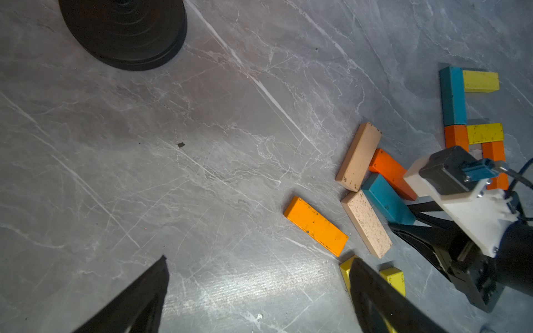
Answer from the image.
Prompt: fingertips to the blue block near (x=378, y=191), forward component along the gripper's pointing direction only? Give it in cm.
Response: Close to 14.7 centimeters.

Prompt: how far forward along the tool axis is the orange block near (x=384, y=164) relative to the finger tips
Give it in cm.
Response: About 16.8 centimeters.

Prompt: I want to know the distance between the gripper fingertips and the orange-yellow block near (x=300, y=213). Give it in cm.
Response: About 13.8 centimeters.

Prompt: Left or right of the gripper: the orange block near (x=384, y=164)?
Response: Right, that's it.

